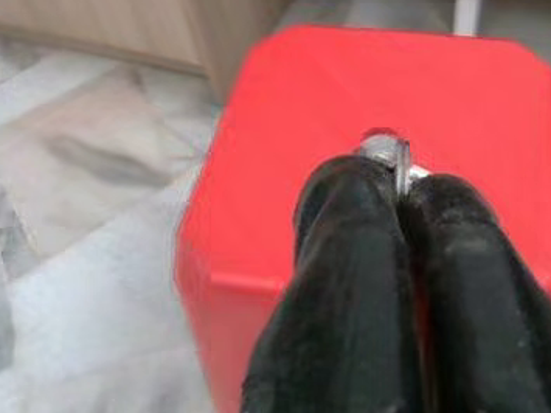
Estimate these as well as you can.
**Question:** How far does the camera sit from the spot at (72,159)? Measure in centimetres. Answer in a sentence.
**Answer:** Along the camera's viewing axis, the spot at (72,159) is 108 cm out.

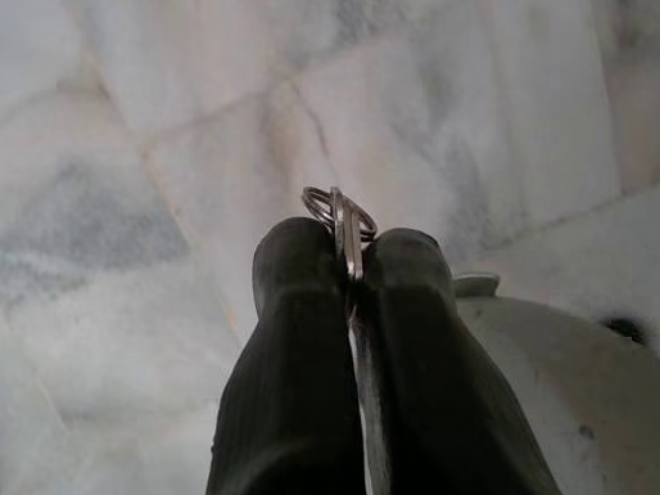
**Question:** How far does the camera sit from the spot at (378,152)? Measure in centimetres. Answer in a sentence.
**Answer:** Along the camera's viewing axis, the spot at (378,152) is 63 cm out.

